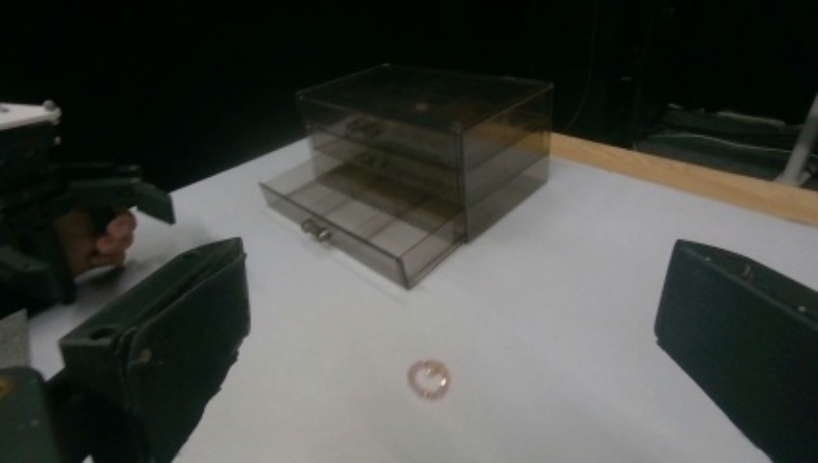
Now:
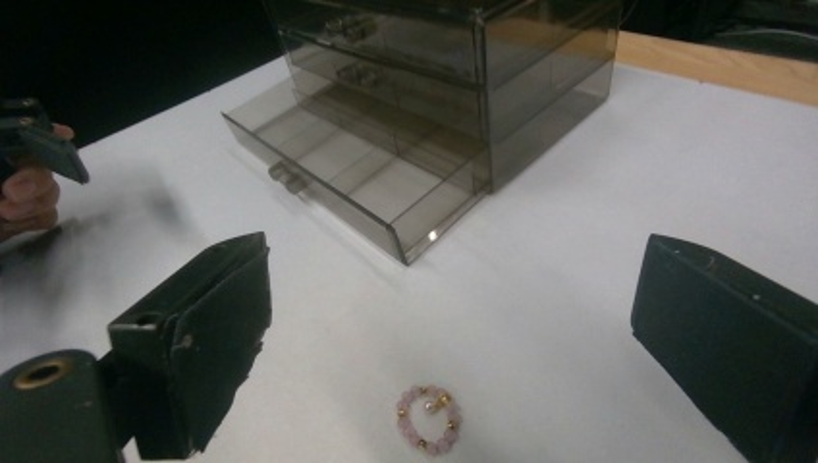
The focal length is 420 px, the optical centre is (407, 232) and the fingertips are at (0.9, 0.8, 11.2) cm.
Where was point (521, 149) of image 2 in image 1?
[486, 213]
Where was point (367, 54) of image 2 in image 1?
[378, 146]
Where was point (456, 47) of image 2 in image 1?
[442, 143]
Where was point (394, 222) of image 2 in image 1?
[401, 257]
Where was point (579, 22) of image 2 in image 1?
[526, 129]
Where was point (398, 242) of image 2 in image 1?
[404, 271]
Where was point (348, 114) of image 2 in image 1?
[359, 187]
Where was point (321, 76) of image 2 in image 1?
[338, 158]
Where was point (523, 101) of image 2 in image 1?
[487, 179]
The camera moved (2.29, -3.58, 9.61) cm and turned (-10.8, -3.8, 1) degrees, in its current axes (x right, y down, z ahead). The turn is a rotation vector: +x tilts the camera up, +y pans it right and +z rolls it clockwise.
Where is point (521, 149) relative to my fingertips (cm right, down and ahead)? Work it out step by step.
Same point in image 1: (486, 213)
Lens distortion: small
With the camera's turn undone = (486, 213) rotated by (10.8, 3.8, -1) degrees = (517, 129)
Disparity in y = 129 - 149 = -20 px
Pixels from centre = 129 - 232 = -103 px
Depth = (focal length * move down - pixels from centre * move ahead) / disparity = (420 * (-3.58) - (-103) * 9.61) / (-20) = (-1503.6 - (-989.83)) / (-20) = -513.77 / (-20) = 25.7 cm
Right of the camera = (x - centre x) * depth / focal length = (521 - 407) * 25.7 / 420 = 7.0 cm
Down from the camera = (y - centre y) * depth / focal length = (149 - 232) * 25.7 / 420 = -5.1 cm
From the fingertips = (right, down, depth) - fingertips = (7.0, -5.1, 25.7) - (0.9, 0.8, 11.2) = (6.1, -5.9, 14.5) cm
Between the fingers? no
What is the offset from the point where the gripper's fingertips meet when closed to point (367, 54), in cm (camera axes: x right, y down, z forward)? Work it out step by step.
Same point in image 1: (378, 146)
Lens distortion: small
With the camera's turn undone = (378, 146) rotated by (10.8, 3.8, -1) degrees = (403, 60)
Disparity in x = 403 - 367 = 36 px
Pixels from centre = 403 - 407 = -4 px
Depth = (focal length * move right - pixels from centre * move ahead) / disparity = (420 * 2.29 - (-4) * 9.61) / 36 = (961.8 - (-38.44)) / 36 = 1000.24 / 36 = 27.8 cm
Right of the camera = (x - centre x) * depth / focal length = (367 - 407) * 27.8 / 420 = -2.6 cm
Down from the camera = (y - centre y) * depth / focal length = (54 - 232) * 27.8 / 420 = -11.8 cm
From the fingertips = (right, down, depth) - fingertips = (-2.6, -11.8, 27.8) - (0.9, 0.8, 11.2) = (-3.5, -12.6, 16.6) cm
Between the fingers? no
